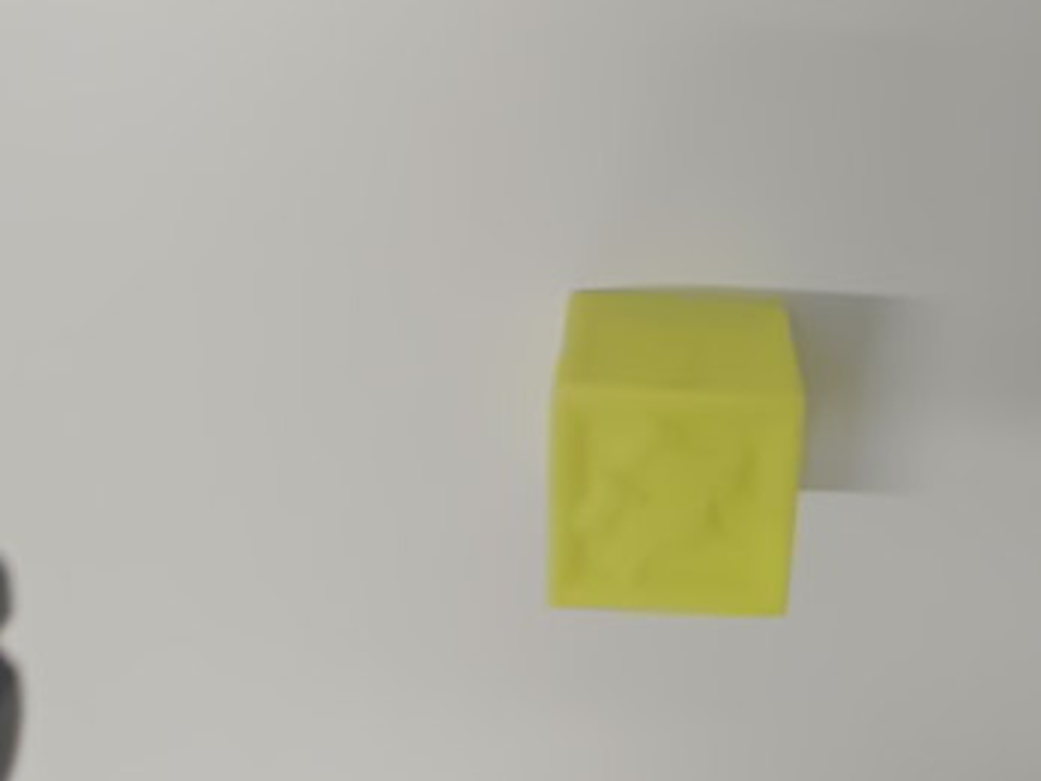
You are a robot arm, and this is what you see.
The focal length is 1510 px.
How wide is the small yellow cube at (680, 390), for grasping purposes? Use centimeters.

5.3cm or so.

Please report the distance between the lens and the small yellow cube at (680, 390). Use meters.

I'd say 0.327m.

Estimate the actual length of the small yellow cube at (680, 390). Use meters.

Approximately 0.076m.

